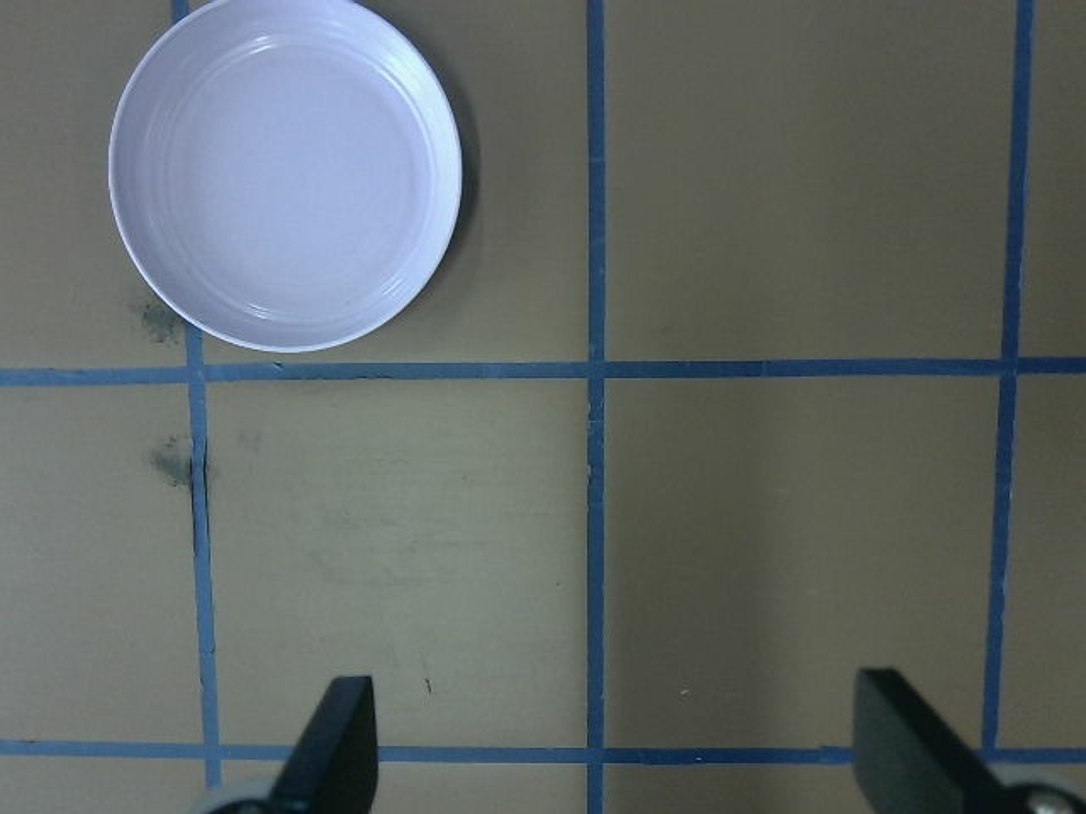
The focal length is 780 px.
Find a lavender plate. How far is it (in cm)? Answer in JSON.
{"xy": [285, 168], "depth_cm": 45.5}
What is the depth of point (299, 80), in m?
0.450
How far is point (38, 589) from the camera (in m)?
0.484
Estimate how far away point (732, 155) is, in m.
0.450
